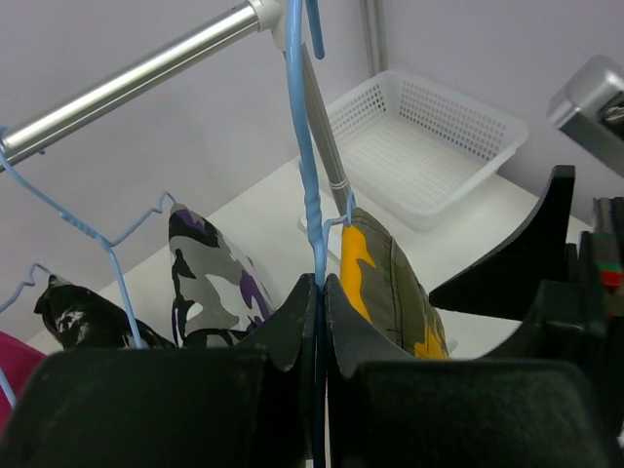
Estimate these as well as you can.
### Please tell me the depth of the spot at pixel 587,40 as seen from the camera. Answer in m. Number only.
0.494

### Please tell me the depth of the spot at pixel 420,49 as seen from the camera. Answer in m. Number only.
0.731

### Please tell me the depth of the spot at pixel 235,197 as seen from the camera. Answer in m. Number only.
0.839

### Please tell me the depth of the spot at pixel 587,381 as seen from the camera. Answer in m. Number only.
0.032

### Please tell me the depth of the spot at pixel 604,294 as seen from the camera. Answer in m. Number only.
0.119

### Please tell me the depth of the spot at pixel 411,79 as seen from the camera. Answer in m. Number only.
0.779

